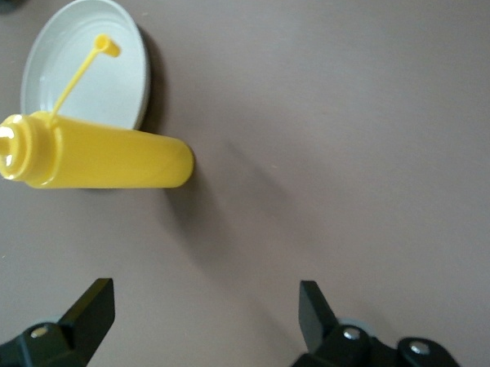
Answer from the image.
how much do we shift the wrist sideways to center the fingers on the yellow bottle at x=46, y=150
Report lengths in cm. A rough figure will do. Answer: 9 centimetres to the left to line up with the yellow bottle at x=46, y=150.
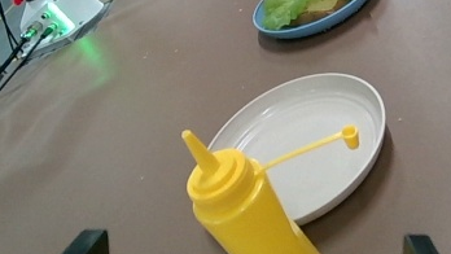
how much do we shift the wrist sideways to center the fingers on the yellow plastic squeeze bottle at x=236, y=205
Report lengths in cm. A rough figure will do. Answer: 2 centimetres to the left to line up with the yellow plastic squeeze bottle at x=236, y=205.
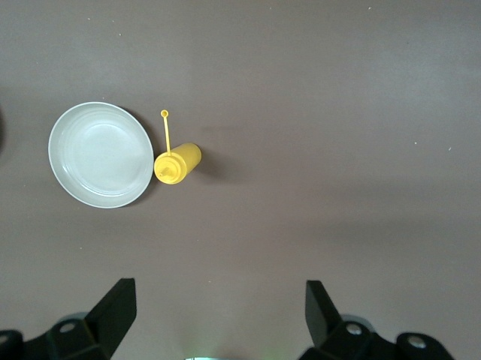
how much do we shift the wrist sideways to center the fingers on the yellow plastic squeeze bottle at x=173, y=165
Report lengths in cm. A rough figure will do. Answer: 8 centimetres to the left to line up with the yellow plastic squeeze bottle at x=173, y=165.
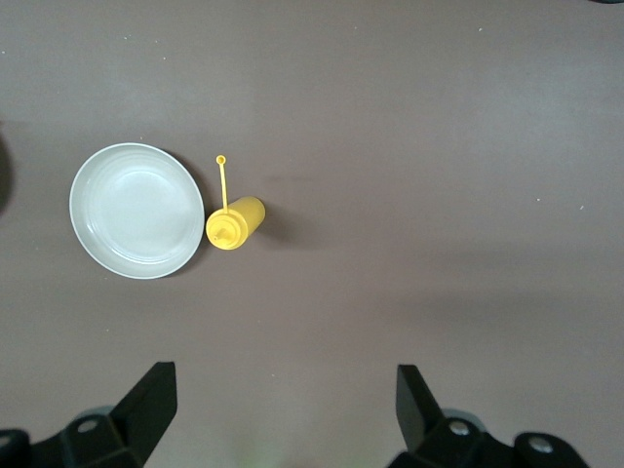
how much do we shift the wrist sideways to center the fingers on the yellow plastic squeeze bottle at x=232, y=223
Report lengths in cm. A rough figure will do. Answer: 8 centimetres to the left to line up with the yellow plastic squeeze bottle at x=232, y=223.
